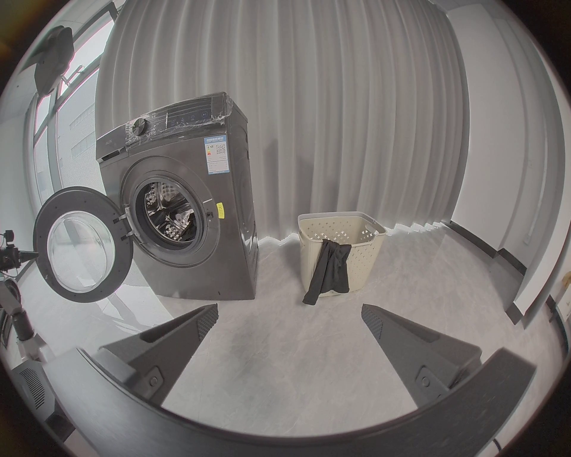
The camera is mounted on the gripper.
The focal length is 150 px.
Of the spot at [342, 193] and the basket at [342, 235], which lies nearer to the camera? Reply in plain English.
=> The basket at [342, 235], by the look of it.
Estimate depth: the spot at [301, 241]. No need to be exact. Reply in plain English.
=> About 67 cm from the camera.
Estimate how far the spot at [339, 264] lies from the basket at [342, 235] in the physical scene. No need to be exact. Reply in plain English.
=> They're about 32 cm apart.
